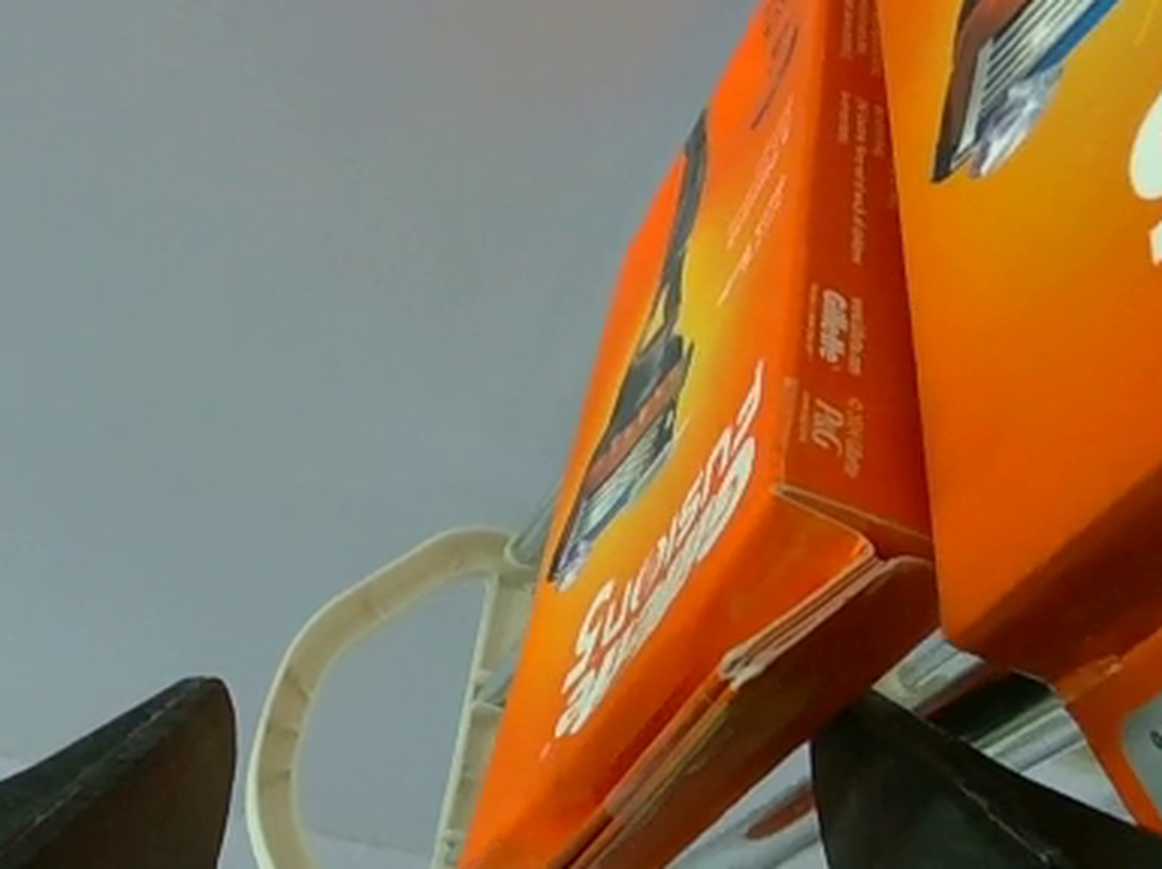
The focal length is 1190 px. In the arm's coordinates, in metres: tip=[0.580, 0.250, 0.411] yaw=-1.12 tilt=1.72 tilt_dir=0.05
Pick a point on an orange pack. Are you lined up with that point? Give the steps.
Orange pack: pixel (743, 499)
Spot straight below the gripper: (588, 716)
Offset right in the picture ≈ 0.040 m
Offset up in the picture ≈ -0.015 m, after correcting for the viewing angle (in raw pixels, the point is above the landing spot)
Picture right, in the arm's axes = (cos(yaw), sin(yaw)) = (cos(-1.12), sin(-1.12)) = (0.436, -0.900)
Picture up, in the arm's axes = (-sin(yaw), cos(yaw)) = (0.900, 0.436)
Move = offset right · picture right + offset up · picture up = 0.040 · (0.436, -0.900) + (-0.015) · (0.900, 0.436) = (0.004, -0.043) m
Target = tip + move = (0.580, 0.250) + (0.004, -0.043) = (0.584, 0.207) m
Length of the move = √(0.004² + (-0.043)²) = 0.043 m
Lined up (within 0.02 m)? 0.043 ≥ 0.02, so no
